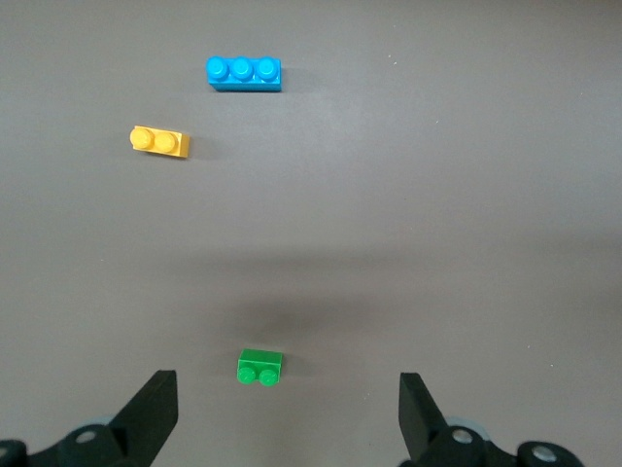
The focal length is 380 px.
is pixel (501, 45) behind pixel (374, 447) depth-wise
no

How far away does the yellow block at (160, 143) sit from the point where this was shot? (Unit: millimetres)
487 mm

Relative to the camera, is the blue three-stud brick at (244, 74) nearer than the green two-stud brick at (260, 366)?
yes

